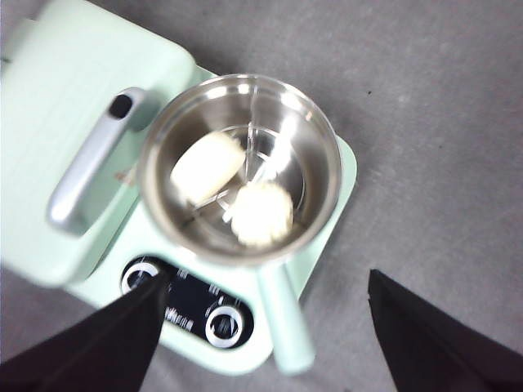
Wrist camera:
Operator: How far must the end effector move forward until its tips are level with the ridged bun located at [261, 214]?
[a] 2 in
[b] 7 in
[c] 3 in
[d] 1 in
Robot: [b]
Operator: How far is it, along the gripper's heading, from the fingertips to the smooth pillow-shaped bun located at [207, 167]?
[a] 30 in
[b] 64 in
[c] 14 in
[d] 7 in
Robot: [d]
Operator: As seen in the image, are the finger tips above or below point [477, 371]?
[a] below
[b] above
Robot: [b]
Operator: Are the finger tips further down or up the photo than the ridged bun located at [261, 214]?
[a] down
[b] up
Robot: [a]
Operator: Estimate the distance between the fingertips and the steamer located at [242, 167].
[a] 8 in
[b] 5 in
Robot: [a]
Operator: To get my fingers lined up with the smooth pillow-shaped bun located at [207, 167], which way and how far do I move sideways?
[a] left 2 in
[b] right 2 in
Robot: [a]
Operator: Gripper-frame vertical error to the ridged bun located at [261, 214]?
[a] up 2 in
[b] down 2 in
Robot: [b]
